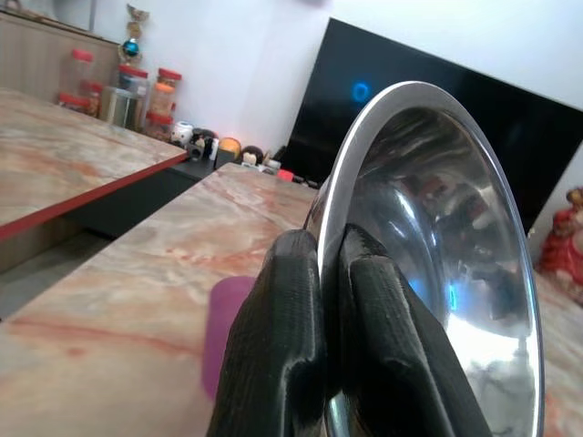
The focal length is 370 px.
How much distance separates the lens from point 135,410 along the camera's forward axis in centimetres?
25.0

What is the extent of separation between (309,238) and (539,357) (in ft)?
0.553

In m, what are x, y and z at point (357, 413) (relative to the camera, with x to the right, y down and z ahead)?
(0.011, 0.034, 0.065)

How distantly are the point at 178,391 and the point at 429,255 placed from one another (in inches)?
8.30

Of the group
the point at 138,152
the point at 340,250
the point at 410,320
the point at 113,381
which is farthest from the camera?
the point at 138,152

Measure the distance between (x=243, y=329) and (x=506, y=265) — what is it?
18.2 centimetres

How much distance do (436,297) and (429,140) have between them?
0.084 metres

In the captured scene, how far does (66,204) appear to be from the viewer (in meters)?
0.509

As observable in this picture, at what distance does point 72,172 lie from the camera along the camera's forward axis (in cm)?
59.9

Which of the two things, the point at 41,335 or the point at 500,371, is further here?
the point at 41,335

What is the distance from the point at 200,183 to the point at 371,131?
2.294 ft

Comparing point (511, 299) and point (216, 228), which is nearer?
point (511, 299)

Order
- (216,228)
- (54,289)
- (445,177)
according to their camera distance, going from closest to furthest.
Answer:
(445,177) → (54,289) → (216,228)

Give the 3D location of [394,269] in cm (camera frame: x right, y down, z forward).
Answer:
(2.0, 1.0, 7.3)

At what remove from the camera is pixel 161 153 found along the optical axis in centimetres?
87.7

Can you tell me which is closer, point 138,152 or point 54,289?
point 54,289

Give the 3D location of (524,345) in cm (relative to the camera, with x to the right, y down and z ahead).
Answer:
(11.8, 6.4, 18.8)

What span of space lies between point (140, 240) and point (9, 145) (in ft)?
1.186

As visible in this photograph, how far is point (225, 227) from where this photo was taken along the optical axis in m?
0.593

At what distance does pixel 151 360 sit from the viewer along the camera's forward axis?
0.966ft

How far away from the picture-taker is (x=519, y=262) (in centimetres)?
19.6

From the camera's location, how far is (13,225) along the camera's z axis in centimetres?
42.0

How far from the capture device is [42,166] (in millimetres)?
580
